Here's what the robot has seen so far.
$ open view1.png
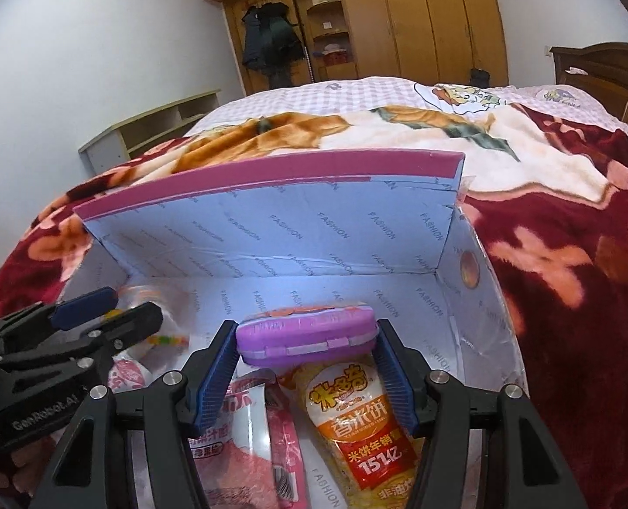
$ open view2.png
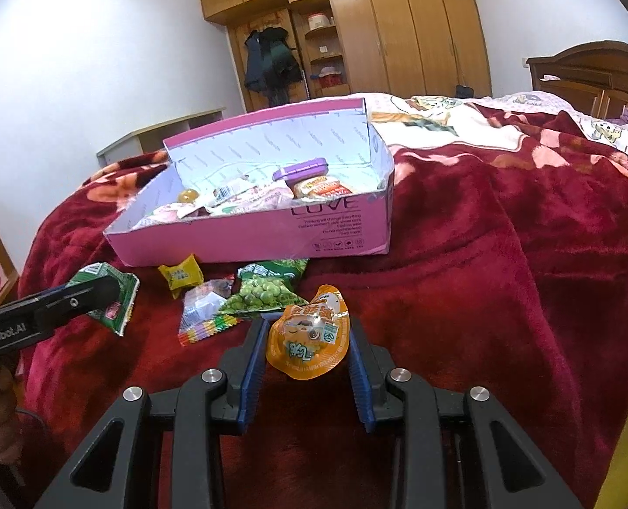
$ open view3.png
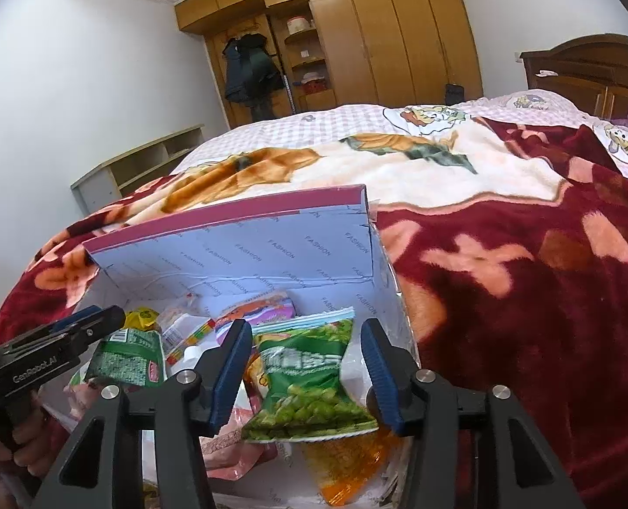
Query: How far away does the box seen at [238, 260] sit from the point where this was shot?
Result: 0.203 m
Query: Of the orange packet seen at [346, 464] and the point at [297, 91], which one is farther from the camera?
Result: the point at [297, 91]
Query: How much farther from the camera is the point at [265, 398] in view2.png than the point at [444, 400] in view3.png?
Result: 0.058 m
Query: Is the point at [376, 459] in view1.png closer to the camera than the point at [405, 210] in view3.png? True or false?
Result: true
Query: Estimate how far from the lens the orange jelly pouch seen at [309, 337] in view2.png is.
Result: 0.106 m
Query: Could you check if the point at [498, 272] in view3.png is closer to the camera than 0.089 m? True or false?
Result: false
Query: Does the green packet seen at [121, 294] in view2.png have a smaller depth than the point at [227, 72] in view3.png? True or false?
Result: true
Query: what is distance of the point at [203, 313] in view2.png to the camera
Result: 0.172 m
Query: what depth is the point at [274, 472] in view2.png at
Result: 0.087 m
